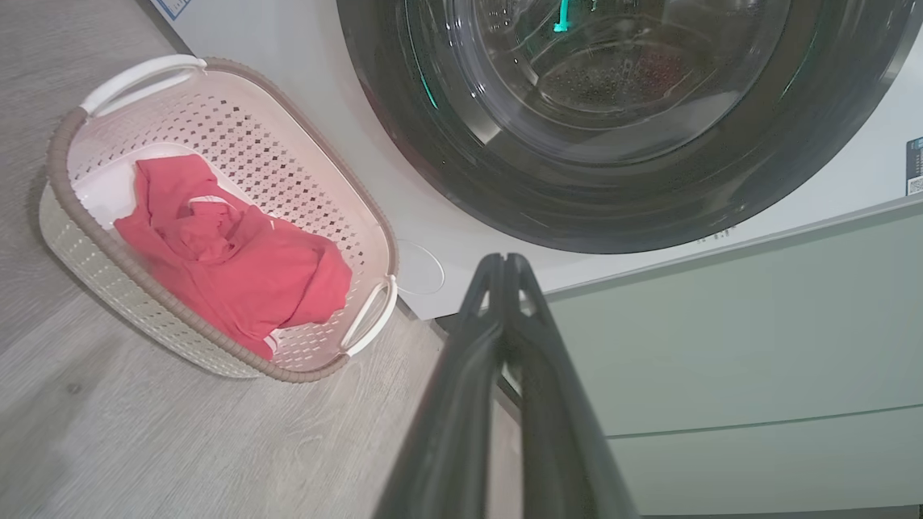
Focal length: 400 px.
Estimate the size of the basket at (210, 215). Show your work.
Actual size: about 30.1 cm
Edges: (90, 95), (351, 356)
Size in the image = sqrt((351 - 90)^2 + (356 - 95)^2) = 369 px
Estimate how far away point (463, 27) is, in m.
0.420
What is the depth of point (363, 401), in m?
0.597
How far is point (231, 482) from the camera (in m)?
0.415
